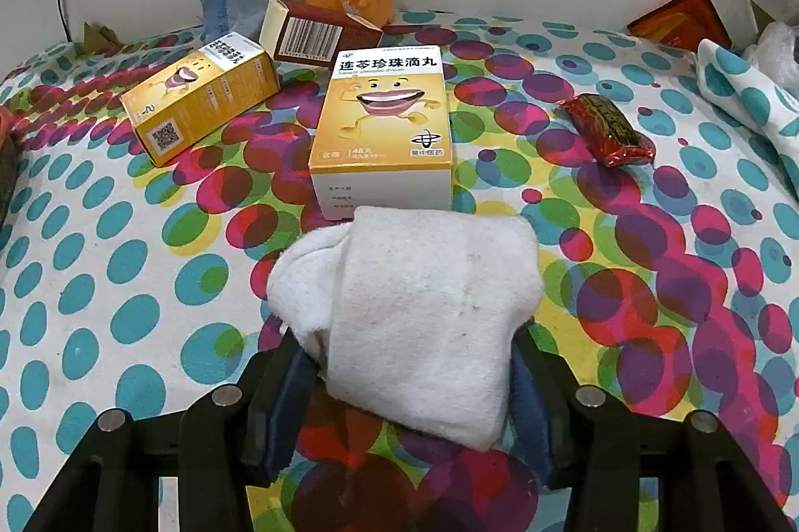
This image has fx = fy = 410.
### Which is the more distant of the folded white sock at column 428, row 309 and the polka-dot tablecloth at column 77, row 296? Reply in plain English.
As for the folded white sock at column 428, row 309 and the polka-dot tablecloth at column 77, row 296, the farther away is the polka-dot tablecloth.

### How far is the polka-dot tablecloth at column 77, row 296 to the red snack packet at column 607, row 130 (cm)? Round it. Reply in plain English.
The estimated distance from the red snack packet at column 607, row 130 to the polka-dot tablecloth at column 77, row 296 is 25 cm.

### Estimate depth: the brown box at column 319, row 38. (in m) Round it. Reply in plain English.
The camera is separated from the brown box at column 319, row 38 by 0.20 m.

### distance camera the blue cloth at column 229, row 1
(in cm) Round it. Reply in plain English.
The distance from the camera to the blue cloth at column 229, row 1 is 23 cm.

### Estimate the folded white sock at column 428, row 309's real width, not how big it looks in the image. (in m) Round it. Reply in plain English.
From the image, the width of the folded white sock at column 428, row 309 is estimated at 0.06 m.

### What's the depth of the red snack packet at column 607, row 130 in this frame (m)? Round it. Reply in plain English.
The depth of the red snack packet at column 607, row 130 is 0.16 m.

